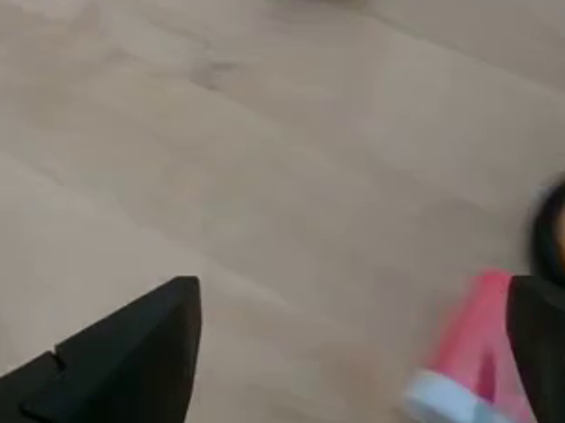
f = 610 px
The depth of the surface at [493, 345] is 132 mm.
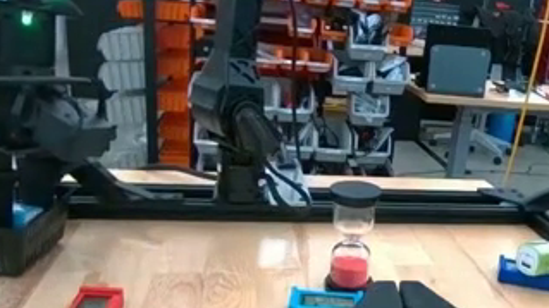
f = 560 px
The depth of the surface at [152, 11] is 2408 mm.
